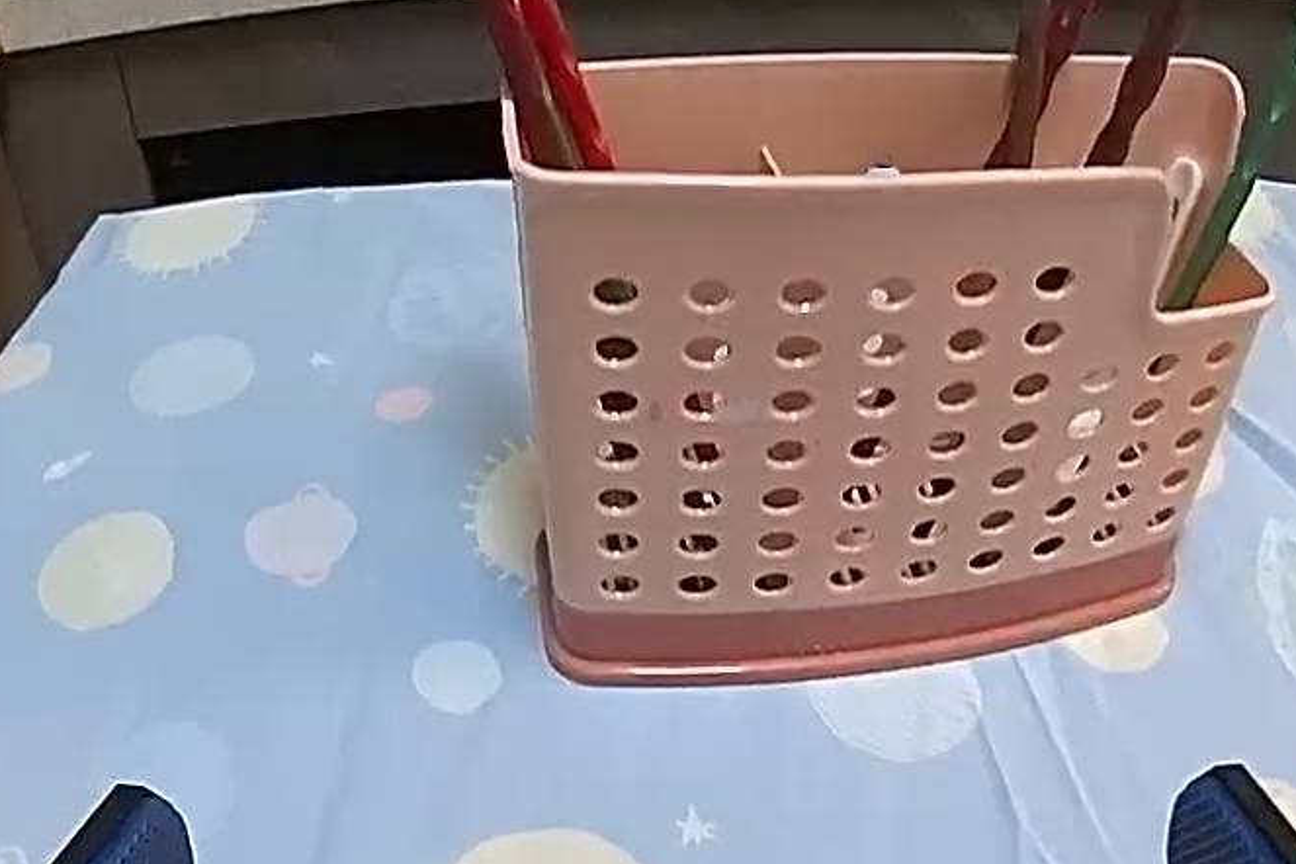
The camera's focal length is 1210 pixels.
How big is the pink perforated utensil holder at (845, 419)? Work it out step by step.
Real span ≈ 15.8 cm
Edges: (879, 56), (918, 661)
Span in the image = √((918 - 879)² + (661 - 56)²) = 606 px
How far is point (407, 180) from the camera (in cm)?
77.7
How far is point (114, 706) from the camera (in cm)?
29.8
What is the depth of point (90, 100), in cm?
69.9
